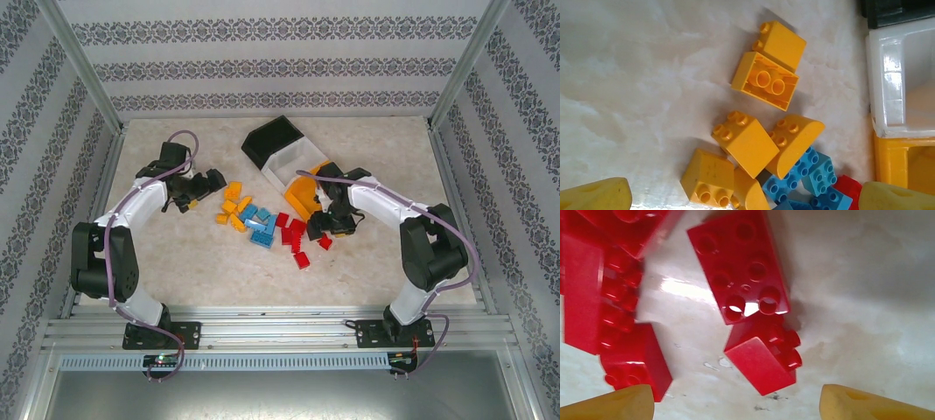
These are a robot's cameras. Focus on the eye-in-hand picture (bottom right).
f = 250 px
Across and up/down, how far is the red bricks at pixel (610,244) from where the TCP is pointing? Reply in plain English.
The sideways and vertical offset from the gripper's axis to the red bricks at pixel (610,244) is 5.3 cm to the left and 5.0 cm up.
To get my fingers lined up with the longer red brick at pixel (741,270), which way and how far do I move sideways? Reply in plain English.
The horizontal offset in the image from the tool tip to the longer red brick at pixel (741,270) is 0.2 cm to the right.
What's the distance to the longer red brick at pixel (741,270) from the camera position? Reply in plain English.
The scene depth at the longer red brick at pixel (741,270) is 10.2 cm.
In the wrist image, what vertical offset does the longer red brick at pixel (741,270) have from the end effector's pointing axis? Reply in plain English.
Aligning the fingers with the longer red brick at pixel (741,270), as seen in the wrist camera, takes a vertical move of 4.0 cm up.
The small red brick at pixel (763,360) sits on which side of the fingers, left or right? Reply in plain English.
Relative to the gripper, the small red brick at pixel (763,360) is on the right.
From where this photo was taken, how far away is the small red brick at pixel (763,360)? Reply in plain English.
The distance from the camera to the small red brick at pixel (763,360) comes out to 10.9 cm.
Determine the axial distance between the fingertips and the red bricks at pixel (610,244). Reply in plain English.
The approach depth from the fingertips to the red bricks at pixel (610,244) is about 3.5 cm.
